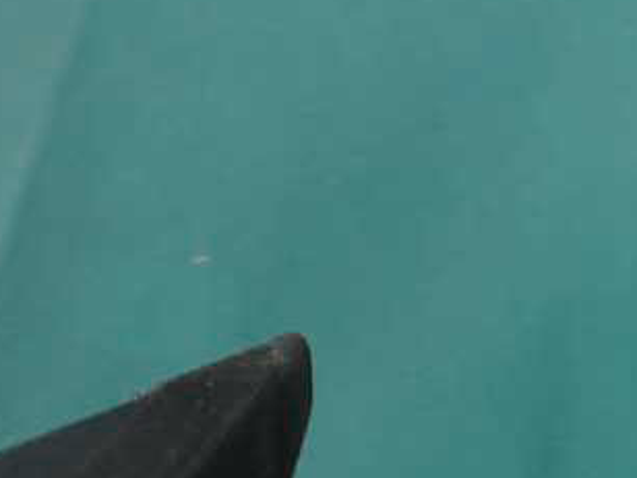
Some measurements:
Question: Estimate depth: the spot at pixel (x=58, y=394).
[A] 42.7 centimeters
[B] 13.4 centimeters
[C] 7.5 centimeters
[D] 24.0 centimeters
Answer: [D]

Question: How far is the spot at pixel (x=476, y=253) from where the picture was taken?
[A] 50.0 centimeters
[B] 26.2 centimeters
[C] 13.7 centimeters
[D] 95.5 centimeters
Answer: [B]

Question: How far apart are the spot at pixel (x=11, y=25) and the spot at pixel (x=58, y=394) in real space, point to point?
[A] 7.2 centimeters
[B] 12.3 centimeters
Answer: [A]

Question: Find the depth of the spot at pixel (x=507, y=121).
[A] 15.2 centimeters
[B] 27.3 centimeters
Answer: [B]

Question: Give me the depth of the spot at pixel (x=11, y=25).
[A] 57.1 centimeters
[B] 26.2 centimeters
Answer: [B]

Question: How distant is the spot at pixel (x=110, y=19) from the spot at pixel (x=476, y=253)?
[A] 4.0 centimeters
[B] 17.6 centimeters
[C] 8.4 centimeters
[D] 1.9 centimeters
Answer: [C]

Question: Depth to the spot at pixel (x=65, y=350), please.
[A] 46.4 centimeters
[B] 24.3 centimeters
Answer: [B]

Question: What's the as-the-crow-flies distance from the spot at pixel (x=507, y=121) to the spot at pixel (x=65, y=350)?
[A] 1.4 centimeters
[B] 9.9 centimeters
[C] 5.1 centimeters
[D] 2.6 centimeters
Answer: [B]

